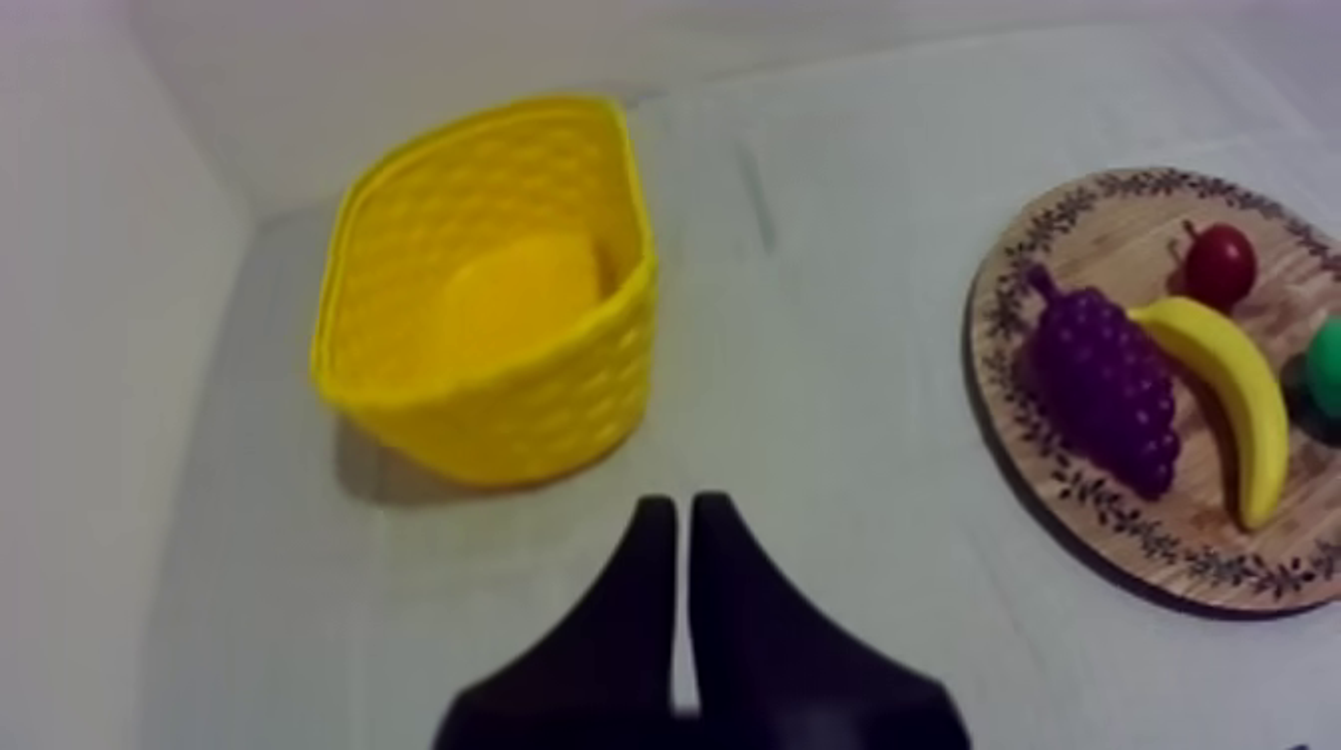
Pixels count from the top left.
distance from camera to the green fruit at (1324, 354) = 318 mm
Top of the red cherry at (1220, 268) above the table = 50 mm
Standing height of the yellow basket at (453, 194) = 116 mm
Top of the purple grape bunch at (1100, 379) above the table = 58 mm
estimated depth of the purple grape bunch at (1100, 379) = 343 mm
